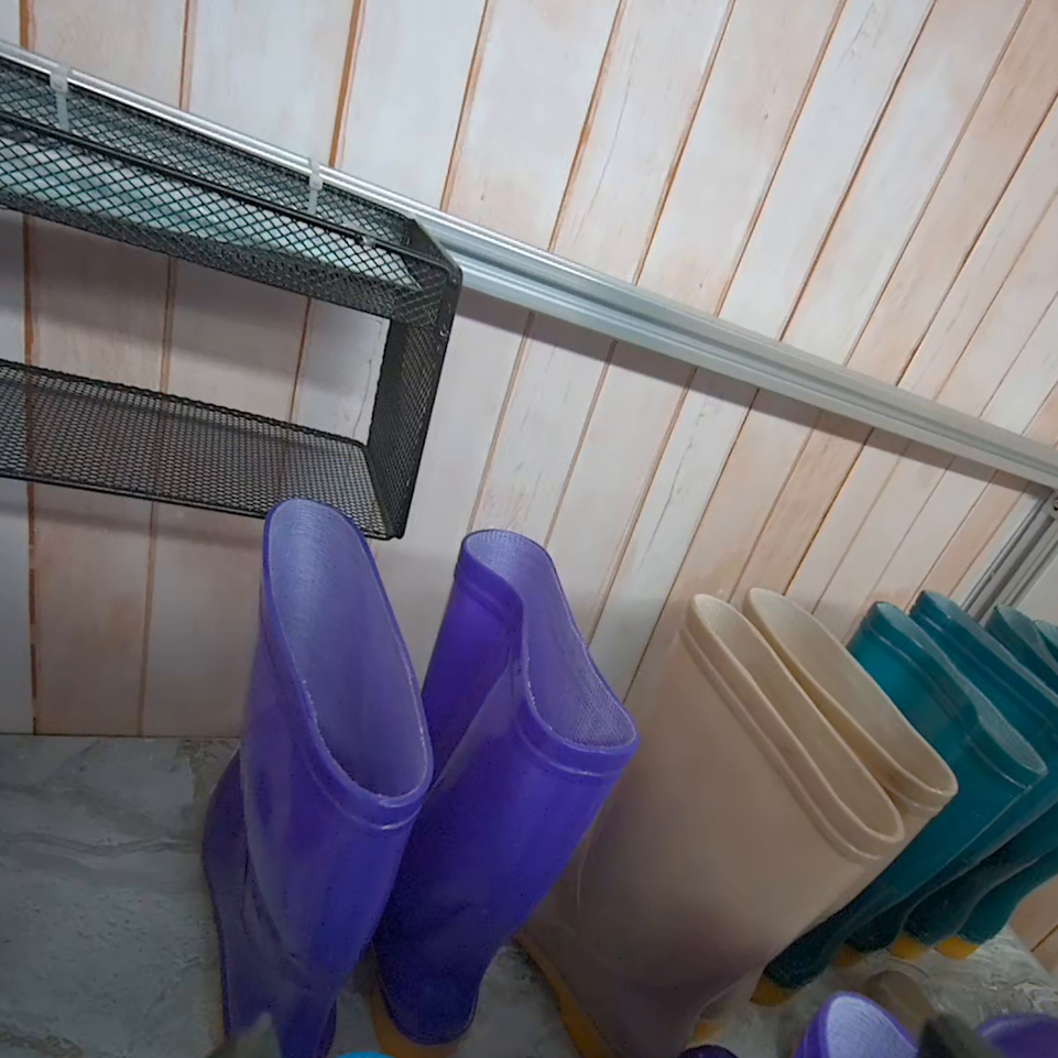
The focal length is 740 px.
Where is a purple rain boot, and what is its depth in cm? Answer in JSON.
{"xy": [523, 710], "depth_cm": 29.7}
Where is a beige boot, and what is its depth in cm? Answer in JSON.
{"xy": [751, 825], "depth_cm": 35.9}
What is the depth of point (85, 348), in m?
0.42
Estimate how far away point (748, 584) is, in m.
0.73
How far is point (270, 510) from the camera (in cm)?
32.7
